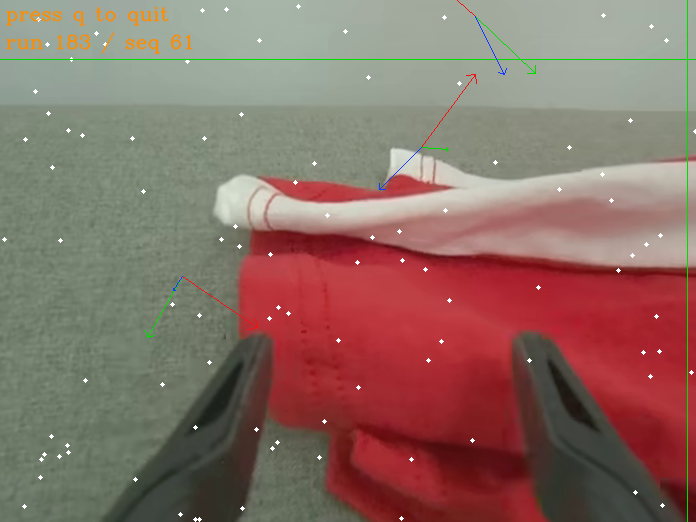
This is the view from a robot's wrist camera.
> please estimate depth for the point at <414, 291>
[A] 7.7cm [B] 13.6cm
B
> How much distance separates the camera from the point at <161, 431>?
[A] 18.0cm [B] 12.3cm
B
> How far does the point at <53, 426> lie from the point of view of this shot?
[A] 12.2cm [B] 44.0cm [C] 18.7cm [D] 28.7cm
A
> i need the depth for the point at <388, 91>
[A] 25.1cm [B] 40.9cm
B
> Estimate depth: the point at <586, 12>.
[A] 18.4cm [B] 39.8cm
B
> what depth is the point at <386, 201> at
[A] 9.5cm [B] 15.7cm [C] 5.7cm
B
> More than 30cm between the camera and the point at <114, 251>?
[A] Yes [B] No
B
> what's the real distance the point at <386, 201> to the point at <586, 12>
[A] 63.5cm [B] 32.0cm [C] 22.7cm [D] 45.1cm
B
